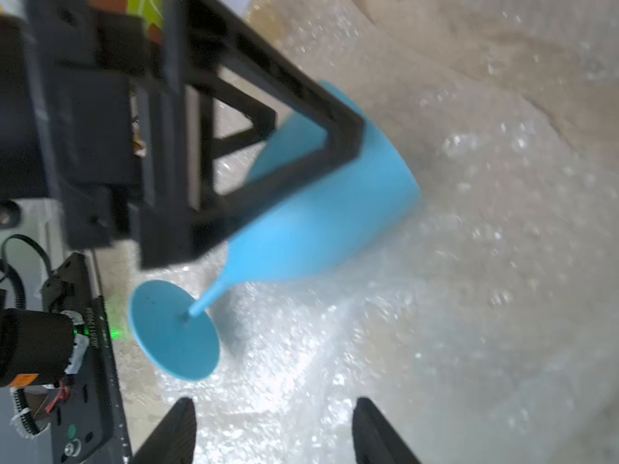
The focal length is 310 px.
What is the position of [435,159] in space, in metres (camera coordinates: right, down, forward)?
(0.079, -0.043, 0.211)

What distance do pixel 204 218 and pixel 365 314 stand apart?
13.9 cm

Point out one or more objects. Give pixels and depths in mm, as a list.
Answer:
- sheet (274, 401): 202 mm

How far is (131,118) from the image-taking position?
0.076 meters

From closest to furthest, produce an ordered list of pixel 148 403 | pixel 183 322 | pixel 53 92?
pixel 53 92 < pixel 183 322 < pixel 148 403

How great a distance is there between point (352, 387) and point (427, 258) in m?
0.085

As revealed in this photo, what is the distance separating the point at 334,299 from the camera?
0.208 metres

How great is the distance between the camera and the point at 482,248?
0.610ft

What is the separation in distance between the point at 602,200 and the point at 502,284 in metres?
0.060

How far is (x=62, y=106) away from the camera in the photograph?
0.068 metres

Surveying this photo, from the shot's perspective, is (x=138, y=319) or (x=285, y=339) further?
(x=285, y=339)

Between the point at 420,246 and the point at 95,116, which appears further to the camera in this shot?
the point at 420,246

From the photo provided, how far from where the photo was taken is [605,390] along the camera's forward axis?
15.1 centimetres

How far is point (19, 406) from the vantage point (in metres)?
0.266

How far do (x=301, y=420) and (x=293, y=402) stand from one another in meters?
0.011

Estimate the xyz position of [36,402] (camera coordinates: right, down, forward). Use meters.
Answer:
(-0.269, 0.158, 0.268)

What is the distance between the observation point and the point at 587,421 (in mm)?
150

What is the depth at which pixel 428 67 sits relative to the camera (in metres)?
0.233
